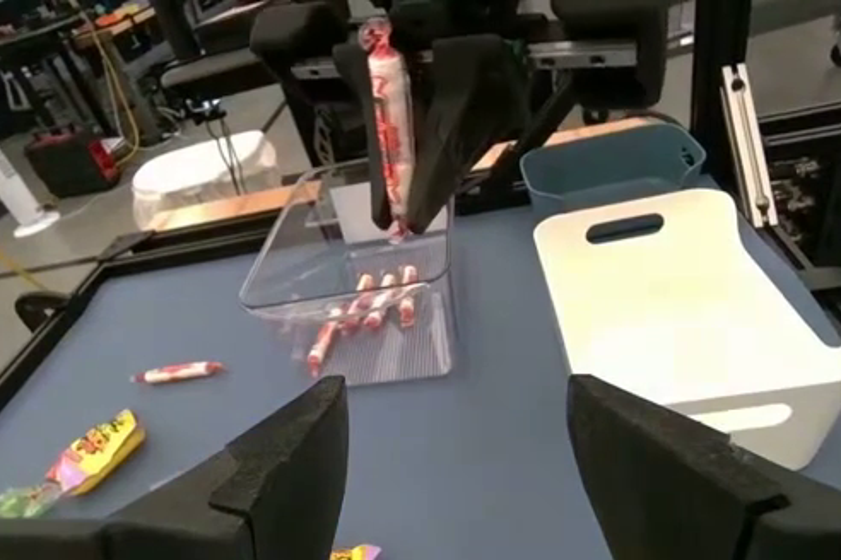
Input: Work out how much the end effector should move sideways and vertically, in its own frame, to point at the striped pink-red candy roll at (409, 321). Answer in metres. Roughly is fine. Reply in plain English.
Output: The sideways and vertical offset from the gripper's axis to the striped pink-red candy roll at (409, 321) is 0.01 metres left and 0.08 metres down.
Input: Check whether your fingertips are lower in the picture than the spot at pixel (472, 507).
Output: No.
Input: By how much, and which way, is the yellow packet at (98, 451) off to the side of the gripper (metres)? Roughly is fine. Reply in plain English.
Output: To line the gripper up with the yellow packet at (98, 451), it needs to move 0.25 metres left.
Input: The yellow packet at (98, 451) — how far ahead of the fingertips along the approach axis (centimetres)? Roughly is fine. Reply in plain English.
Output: For the fingertips to be even with the yellow packet at (98, 451), the arm must advance 27 centimetres.
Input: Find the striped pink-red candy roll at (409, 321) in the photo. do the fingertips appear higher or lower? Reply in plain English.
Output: The fingertips are lower in the photo.
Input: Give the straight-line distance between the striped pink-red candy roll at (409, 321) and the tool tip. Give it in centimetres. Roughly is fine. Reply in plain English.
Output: The gap between the jaw tips and the striped pink-red candy roll at (409, 321) is about 28 centimetres.
